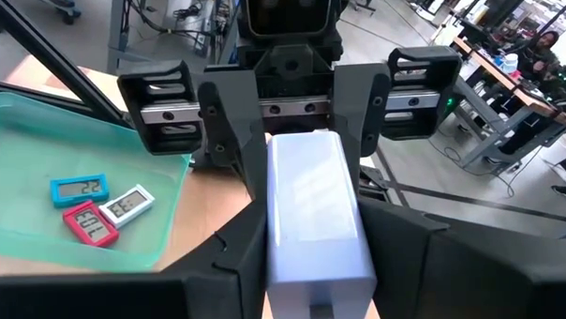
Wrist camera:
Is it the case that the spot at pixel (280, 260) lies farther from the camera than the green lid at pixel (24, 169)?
No

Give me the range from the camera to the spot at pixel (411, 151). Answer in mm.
2830 mm

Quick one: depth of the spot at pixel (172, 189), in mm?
475 mm

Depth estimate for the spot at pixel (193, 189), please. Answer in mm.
492 mm

